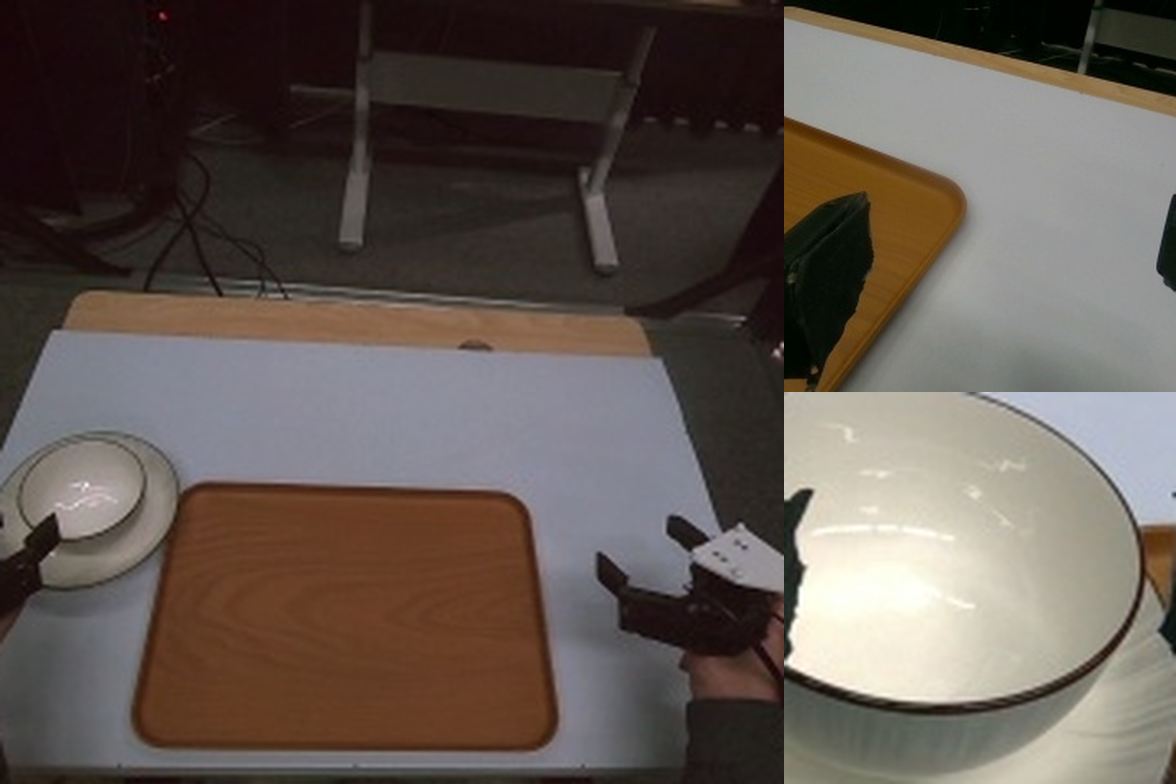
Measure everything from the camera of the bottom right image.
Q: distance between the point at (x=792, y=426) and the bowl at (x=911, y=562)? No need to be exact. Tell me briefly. Looks like 64 mm.
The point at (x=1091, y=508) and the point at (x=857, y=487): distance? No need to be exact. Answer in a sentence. My estimate is 73 mm.
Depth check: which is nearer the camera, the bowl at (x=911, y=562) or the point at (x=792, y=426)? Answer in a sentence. The closer one is the point at (x=792, y=426).
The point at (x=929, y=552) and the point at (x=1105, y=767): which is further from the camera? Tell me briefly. Probably the point at (x=929, y=552).
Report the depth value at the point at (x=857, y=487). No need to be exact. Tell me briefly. Roughly 245 mm.
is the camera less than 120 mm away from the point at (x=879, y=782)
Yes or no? no
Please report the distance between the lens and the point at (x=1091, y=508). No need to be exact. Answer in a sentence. The point at (x=1091, y=508) sits about 229 mm away.
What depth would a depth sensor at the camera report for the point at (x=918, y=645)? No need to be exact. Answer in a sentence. Its depth is about 248 mm.
